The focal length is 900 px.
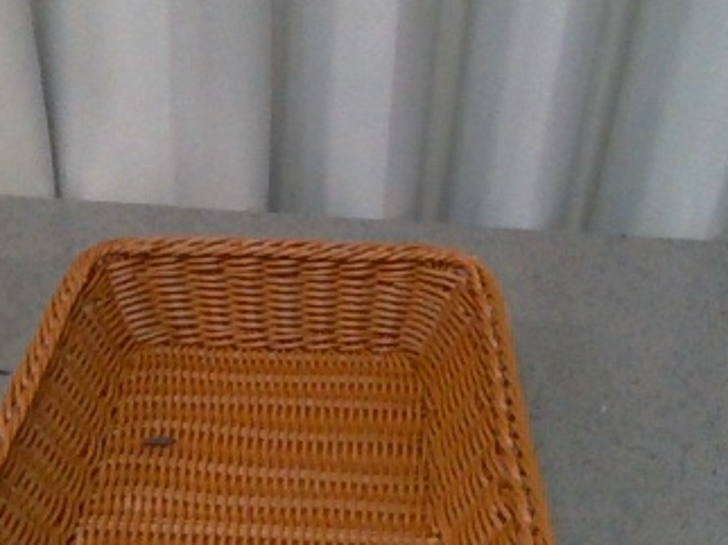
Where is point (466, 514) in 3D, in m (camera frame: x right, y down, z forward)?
(0.045, 0.108, 0.414)

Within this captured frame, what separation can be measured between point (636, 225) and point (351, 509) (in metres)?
0.397

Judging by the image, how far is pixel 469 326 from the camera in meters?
0.501

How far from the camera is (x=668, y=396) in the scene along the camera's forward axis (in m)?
0.550

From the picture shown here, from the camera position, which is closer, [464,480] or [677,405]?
[464,480]

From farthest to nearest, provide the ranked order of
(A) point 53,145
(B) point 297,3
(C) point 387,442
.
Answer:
1. (A) point 53,145
2. (B) point 297,3
3. (C) point 387,442

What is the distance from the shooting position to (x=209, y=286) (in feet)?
1.741

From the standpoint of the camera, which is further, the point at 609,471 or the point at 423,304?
the point at 423,304

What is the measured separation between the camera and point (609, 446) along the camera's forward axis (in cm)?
51.0

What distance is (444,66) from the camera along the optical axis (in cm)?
68.2

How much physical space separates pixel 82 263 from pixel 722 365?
39.4cm

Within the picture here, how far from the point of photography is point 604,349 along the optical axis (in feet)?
1.926

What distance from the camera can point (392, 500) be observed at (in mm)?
449

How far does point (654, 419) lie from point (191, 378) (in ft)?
0.867

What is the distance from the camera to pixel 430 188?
0.737m

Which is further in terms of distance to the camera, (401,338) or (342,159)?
(342,159)

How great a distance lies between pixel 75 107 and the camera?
0.672 m

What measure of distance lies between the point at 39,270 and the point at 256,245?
0.188 meters

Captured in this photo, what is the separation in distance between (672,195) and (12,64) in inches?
19.88

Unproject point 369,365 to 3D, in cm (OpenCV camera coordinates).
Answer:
(0.2, 5.4, 53.3)

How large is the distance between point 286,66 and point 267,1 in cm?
5.6

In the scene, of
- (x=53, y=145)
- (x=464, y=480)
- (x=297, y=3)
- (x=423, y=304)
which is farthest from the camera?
(x=53, y=145)

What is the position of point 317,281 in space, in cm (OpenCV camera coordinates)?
(-2.8, 0.5, 53.2)
